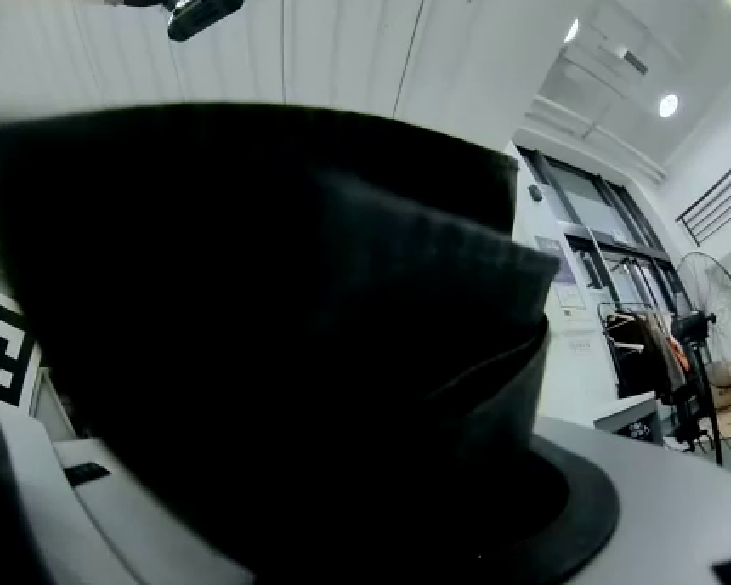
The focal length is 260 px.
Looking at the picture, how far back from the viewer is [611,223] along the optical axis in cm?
285.8

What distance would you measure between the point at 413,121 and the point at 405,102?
0.156 metres

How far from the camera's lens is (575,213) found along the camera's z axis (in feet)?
8.558

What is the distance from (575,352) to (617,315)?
58.4 centimetres

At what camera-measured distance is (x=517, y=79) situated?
3.425 feet

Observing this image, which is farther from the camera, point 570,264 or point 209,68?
point 570,264

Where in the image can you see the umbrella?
(286,354)

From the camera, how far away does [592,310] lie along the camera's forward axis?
1621mm

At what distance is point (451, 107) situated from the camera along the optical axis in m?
1.429

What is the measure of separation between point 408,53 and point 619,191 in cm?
519.7

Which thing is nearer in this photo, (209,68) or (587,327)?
(209,68)

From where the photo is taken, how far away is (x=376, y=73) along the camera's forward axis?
127.4 cm

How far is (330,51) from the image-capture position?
3.789ft

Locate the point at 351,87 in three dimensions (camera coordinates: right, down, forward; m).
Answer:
(-0.116, -1.300, 1.364)

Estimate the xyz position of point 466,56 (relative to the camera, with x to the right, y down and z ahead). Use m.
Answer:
(0.577, -1.404, 1.111)

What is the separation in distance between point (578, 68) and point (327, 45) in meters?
3.997

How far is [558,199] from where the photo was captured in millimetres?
2820

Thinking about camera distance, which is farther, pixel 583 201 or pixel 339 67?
pixel 583 201
